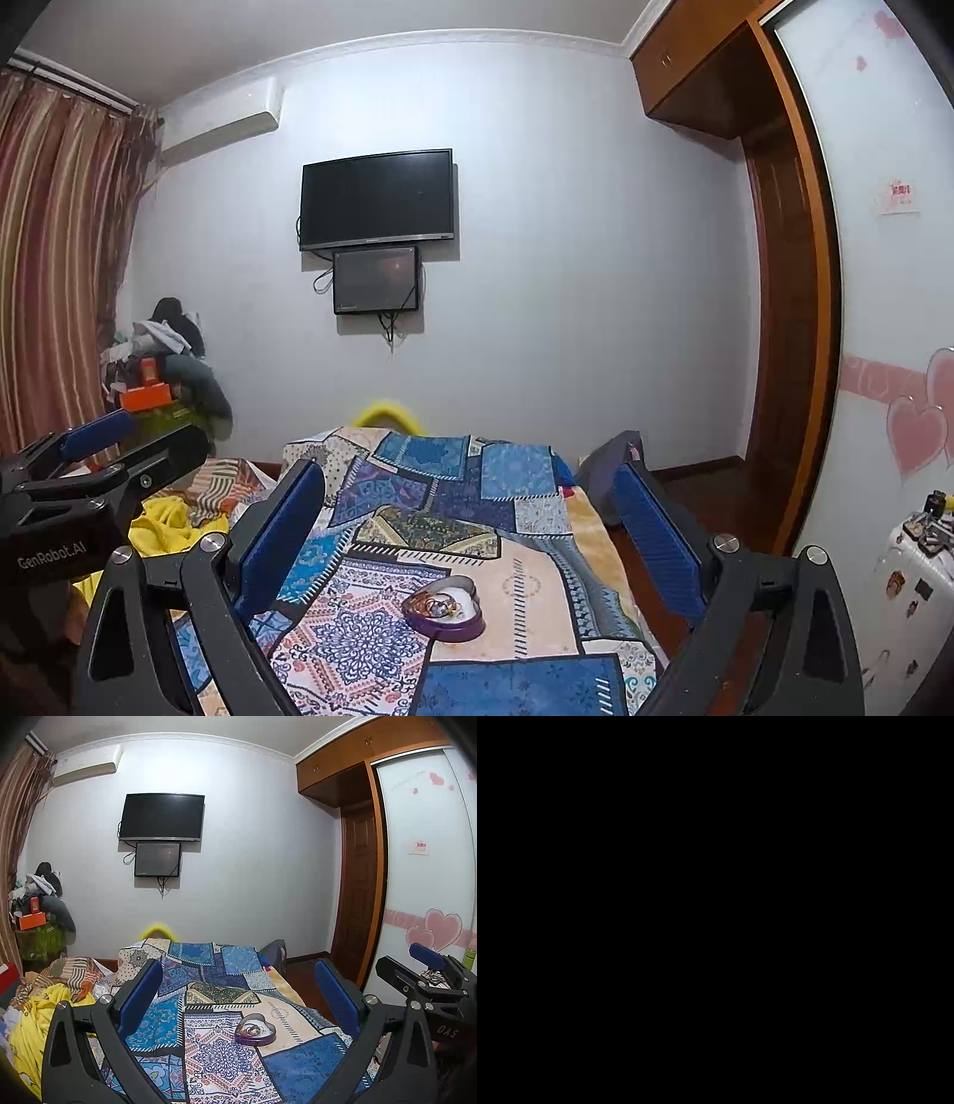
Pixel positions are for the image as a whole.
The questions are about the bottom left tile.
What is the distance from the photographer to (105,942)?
1.371 m

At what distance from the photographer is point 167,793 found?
127.8 centimetres

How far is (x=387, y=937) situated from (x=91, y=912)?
2409 millimetres

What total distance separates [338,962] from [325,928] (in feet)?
1.613

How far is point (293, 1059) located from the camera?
285 millimetres

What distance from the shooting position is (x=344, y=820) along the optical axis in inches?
73.64

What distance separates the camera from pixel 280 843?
1.787m

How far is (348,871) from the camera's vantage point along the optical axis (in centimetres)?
192.2

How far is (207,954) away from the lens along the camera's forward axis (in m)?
0.995

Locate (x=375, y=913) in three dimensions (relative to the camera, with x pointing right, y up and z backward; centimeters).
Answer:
(93.8, -3.4, -100.9)

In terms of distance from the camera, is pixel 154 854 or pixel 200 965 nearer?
pixel 200 965

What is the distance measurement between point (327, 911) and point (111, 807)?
8.857 feet

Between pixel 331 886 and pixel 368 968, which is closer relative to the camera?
pixel 368 968

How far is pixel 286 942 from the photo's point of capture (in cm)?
204.0

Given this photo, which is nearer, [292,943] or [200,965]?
[200,965]

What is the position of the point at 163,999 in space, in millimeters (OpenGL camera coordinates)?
(-269, -324, -558)

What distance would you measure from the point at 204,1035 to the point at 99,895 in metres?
1.539
